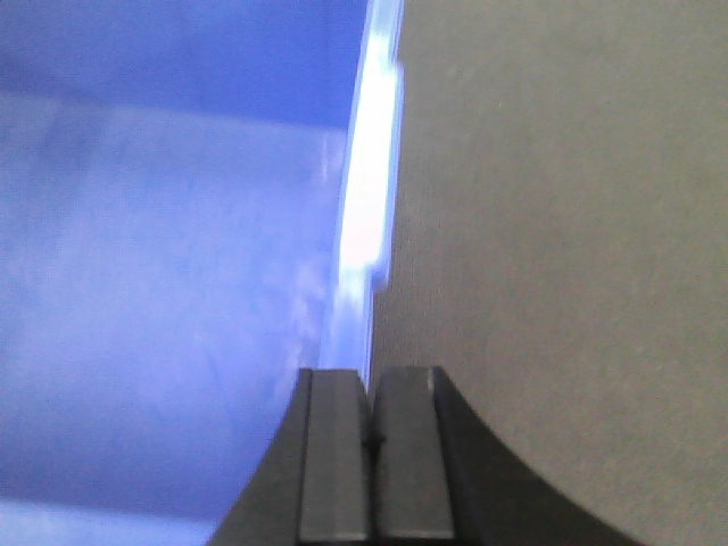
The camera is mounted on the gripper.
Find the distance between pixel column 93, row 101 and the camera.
About 46.2 cm.
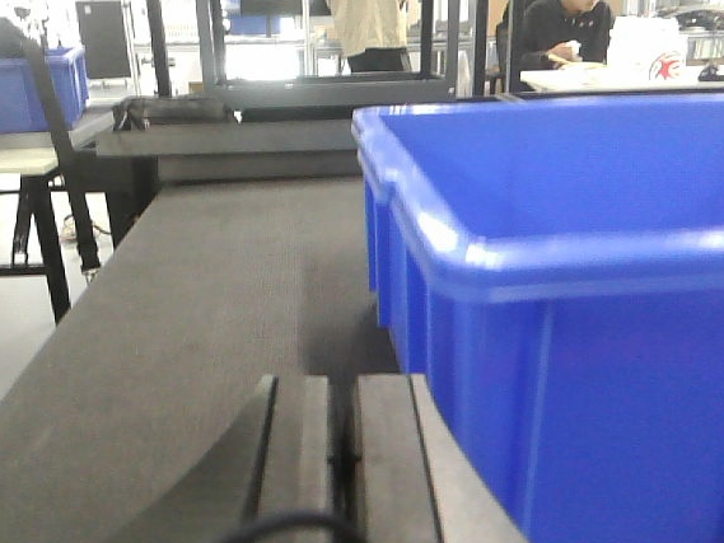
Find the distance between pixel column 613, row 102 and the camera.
About 53.6 cm.
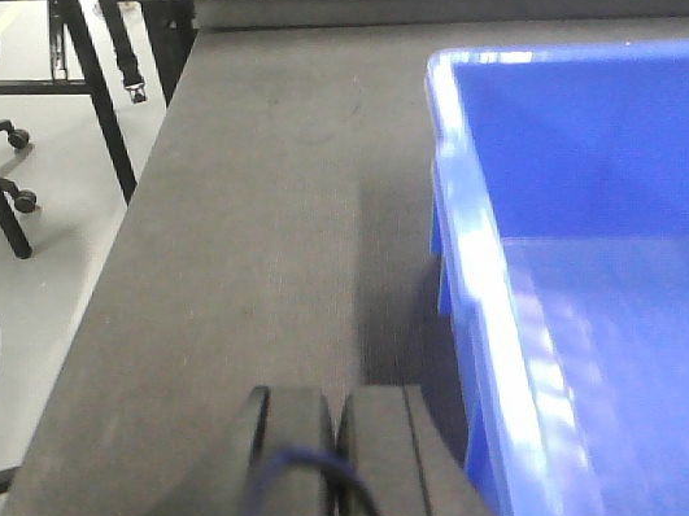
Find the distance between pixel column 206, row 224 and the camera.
About 58.8 cm.
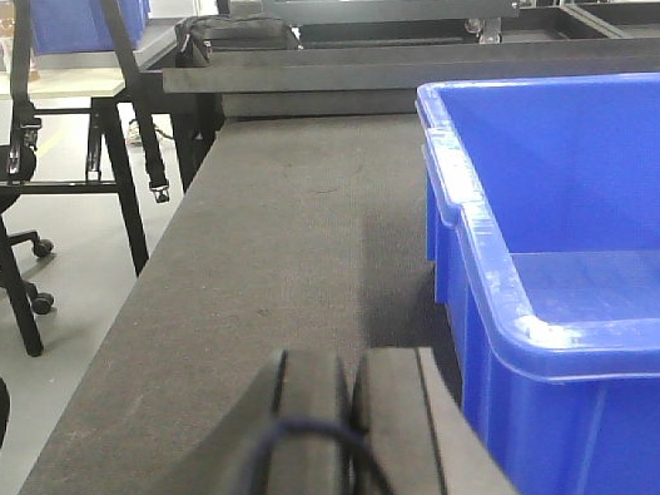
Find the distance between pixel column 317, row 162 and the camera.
About 83.2 cm.
